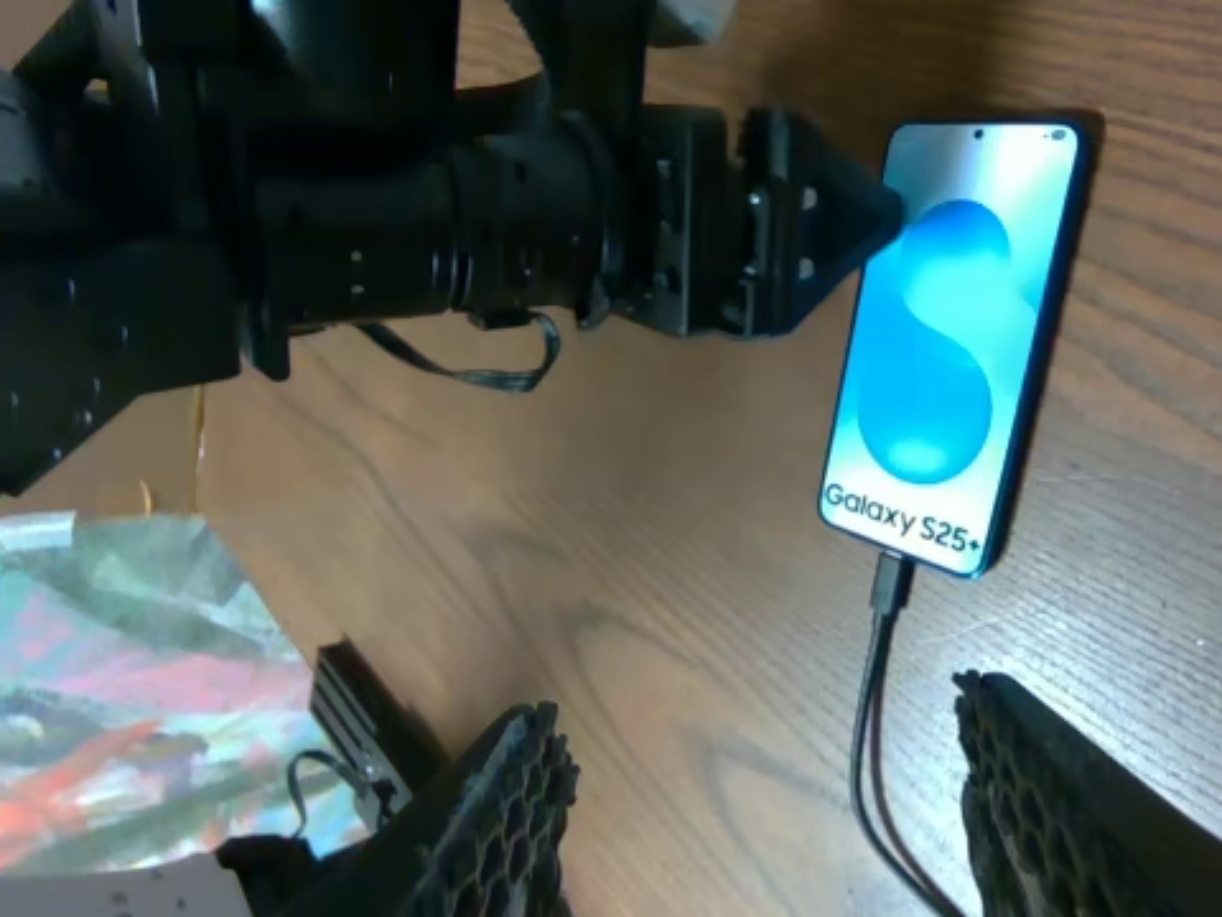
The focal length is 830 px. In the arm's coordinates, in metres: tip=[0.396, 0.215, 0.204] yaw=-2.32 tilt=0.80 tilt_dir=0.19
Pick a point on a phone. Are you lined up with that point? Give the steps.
Phone: pixel (961, 291)
Spot straight below the gripper: (1169, 573)
Offset right in the picture ~ -0.065 m
Offset up in the picture ~ 0.095 m
Picture right, in the arm's axes = (cos(yaw), sin(yaw)) = (cos(-2.32), sin(-2.32)) = (-0.681, -0.732)
Picture up, in the arm's axes = (-sin(yaw), cos(yaw)) = (0.732, -0.681)
Move = offset right * picture right + offset up * picture up = -0.065 * (-0.681, -0.732) + 0.095 * (0.732, -0.681) = (0.114, -0.017) m
New position = tip + move = (0.396, 0.215) + (0.114, -0.017) = (0.510, 0.198) m
Distance to move = sqrt(0.114**2 + (-0.017)**2) = 0.115 m
Lined up (within 0.02 m)? 0.115 >= 0.02, so no
